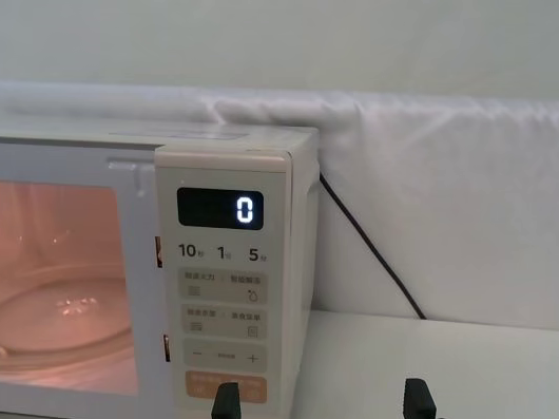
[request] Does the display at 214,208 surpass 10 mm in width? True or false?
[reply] true
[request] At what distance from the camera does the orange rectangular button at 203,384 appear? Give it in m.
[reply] 0.303 m
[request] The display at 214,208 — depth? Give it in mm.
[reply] 255 mm
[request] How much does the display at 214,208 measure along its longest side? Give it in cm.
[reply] 5.3 cm
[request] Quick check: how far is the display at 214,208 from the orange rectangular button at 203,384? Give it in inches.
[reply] 5.2 in
